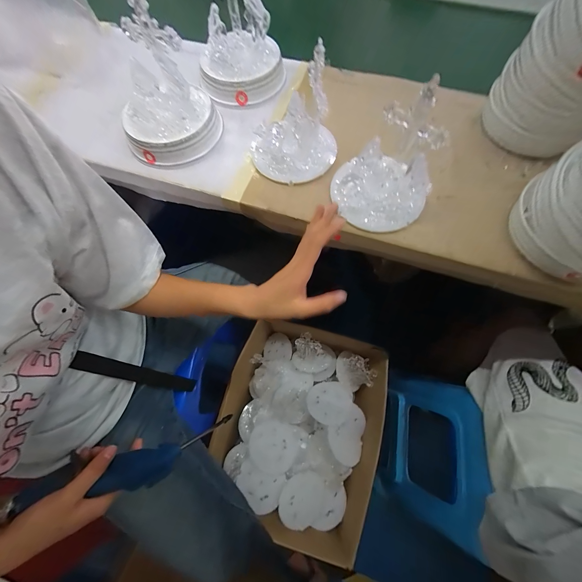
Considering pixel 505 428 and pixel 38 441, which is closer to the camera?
pixel 38 441

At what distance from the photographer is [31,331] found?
22.1 cm

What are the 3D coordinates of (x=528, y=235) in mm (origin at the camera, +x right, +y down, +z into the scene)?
(278, -65, 293)

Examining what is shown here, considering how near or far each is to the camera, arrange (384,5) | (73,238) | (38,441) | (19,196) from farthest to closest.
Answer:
1. (384,5)
2. (38,441)
3. (73,238)
4. (19,196)

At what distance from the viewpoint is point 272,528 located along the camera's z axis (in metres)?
0.594

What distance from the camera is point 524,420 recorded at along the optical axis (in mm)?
415

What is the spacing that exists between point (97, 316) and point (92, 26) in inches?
21.14

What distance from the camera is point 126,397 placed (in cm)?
42.5

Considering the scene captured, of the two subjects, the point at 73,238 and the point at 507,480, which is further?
the point at 507,480

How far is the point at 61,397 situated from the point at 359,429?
710mm

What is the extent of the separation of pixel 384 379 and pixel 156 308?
665 millimetres

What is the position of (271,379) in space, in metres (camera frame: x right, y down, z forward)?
(-0.064, 0.297, 0.840)

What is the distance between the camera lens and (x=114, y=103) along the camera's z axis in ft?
1.655

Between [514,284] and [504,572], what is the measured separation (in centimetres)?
48.5

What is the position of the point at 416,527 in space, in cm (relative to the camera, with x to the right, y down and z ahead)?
(41.9, 78.8, 83.3)

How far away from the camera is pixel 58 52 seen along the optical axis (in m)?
0.454

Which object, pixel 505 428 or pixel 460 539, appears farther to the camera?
pixel 460 539

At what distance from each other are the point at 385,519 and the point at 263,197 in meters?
1.080

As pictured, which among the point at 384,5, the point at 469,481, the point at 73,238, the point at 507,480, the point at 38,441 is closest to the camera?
the point at 73,238

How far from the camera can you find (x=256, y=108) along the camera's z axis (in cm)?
44.0

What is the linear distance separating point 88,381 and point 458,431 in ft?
2.320

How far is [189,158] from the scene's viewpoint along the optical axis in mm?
391

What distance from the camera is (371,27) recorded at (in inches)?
25.05
